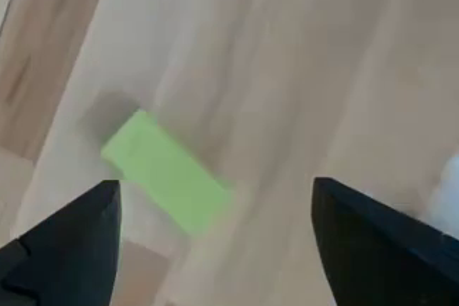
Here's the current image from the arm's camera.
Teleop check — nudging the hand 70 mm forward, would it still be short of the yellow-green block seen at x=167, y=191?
yes
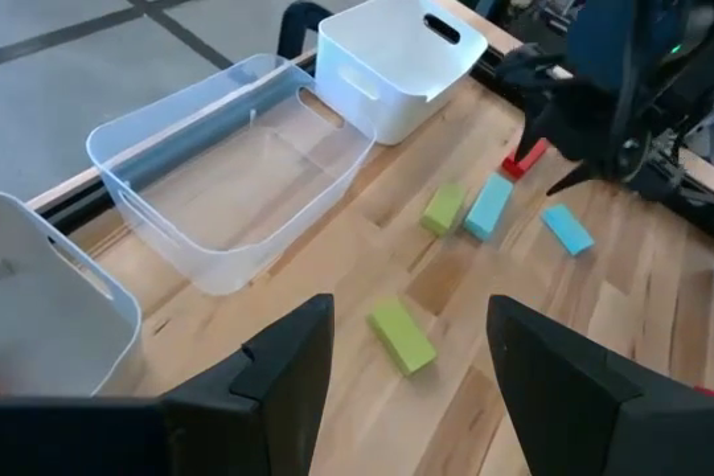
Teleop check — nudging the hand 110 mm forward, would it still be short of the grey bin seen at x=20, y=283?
yes
